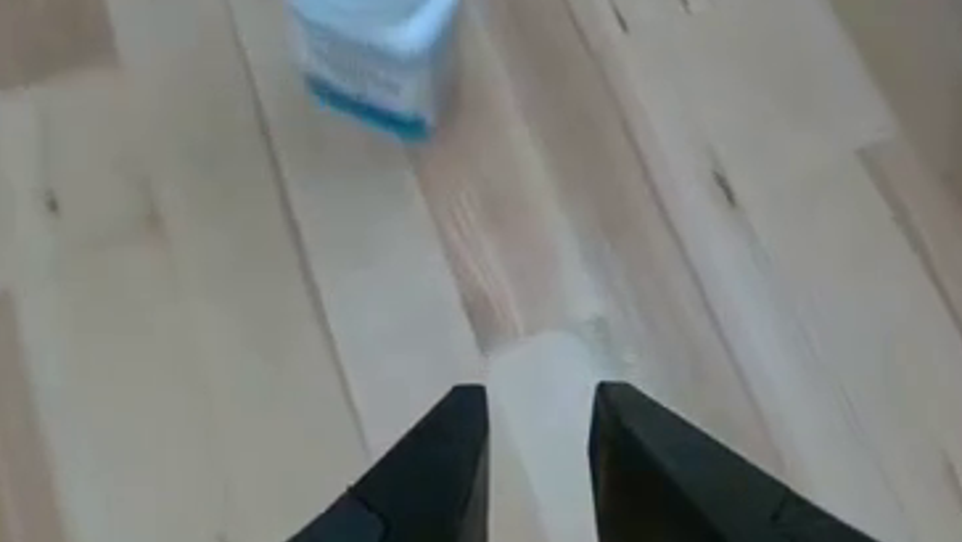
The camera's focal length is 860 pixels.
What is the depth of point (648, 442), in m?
0.09
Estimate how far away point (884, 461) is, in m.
0.27
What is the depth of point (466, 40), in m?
0.32
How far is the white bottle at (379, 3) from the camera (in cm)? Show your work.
True size ≈ 4.9 cm
Edge pixels: (288, 0), (457, 7)
Size in the image = √((457 - 288)² + (7 - 0)²) = 169 px
Distance from the camera = focal length · true size / size in the image = 860 · 4.9 / 169 = 24.9 cm
